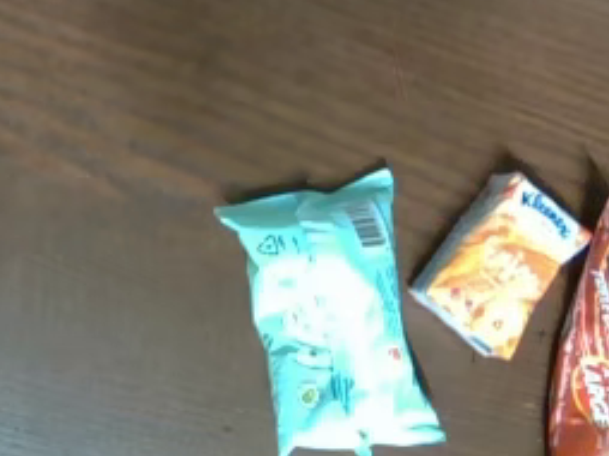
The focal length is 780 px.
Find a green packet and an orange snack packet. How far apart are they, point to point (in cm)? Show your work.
Green packet: at (317, 236), depth ≈ 34.0 cm
Orange snack packet: at (605, 368), depth ≈ 36.4 cm
Offset across the image ≈ 15.1 cm
Depth offset = 36.4 - 34.0 = 2.4 cm
Total distance = sqrt(offset across the image^2 + depth offset^2) = sqrt(15.1^2 + 2.4^2) = 15.3 cm
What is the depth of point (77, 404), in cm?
34.8
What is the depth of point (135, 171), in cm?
35.8
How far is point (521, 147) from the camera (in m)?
0.39
